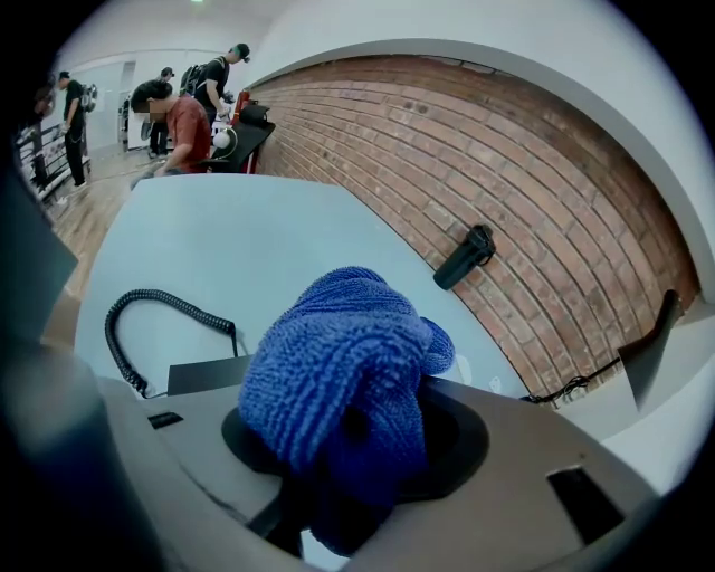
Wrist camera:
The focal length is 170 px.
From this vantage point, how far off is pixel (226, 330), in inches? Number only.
6.2

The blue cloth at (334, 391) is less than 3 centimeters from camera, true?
no

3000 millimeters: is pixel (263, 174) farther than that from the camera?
no

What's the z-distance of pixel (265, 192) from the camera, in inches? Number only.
16.3

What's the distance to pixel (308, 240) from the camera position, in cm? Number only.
35.3

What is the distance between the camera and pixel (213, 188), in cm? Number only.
33.0

